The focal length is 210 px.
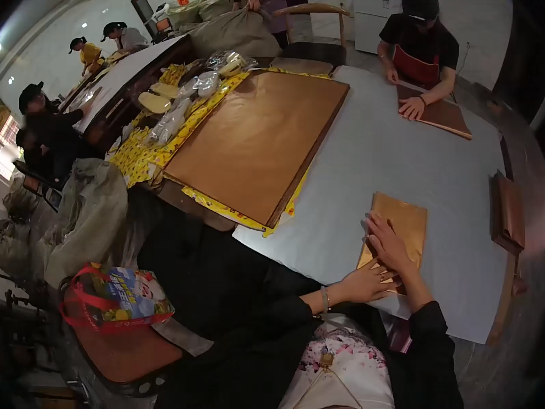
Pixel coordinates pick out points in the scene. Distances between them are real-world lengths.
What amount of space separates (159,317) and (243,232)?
1.276 ft

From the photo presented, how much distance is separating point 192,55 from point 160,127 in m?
0.82

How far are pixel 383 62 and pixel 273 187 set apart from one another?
0.83 meters

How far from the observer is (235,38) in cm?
102.6

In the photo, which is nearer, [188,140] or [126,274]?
[126,274]

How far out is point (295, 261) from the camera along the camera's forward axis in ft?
1.70

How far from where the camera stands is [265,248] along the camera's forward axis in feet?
1.80

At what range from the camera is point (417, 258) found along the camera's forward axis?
0.44 m

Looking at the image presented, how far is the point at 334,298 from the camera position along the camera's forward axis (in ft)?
1.35

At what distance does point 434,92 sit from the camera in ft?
2.00

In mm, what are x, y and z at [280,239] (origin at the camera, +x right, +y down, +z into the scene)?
(22, 93, 547)

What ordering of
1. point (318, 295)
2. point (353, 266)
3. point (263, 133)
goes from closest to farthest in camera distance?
1. point (318, 295)
2. point (353, 266)
3. point (263, 133)

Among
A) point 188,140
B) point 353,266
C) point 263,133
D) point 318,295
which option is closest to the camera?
point 318,295

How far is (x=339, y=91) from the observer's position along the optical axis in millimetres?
755

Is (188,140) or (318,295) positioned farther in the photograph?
(188,140)

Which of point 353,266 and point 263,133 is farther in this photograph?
point 263,133

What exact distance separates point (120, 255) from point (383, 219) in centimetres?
92.1

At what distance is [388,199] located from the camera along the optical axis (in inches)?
21.09

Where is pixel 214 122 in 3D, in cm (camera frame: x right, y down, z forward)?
(-23.9, -34.2, 79.9)

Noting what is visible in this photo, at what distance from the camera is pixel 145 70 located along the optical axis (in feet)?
2.97

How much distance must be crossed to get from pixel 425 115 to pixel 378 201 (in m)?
0.49

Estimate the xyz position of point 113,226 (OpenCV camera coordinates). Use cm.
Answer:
(-59.6, 8.0, 61.5)

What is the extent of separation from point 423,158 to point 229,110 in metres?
0.80
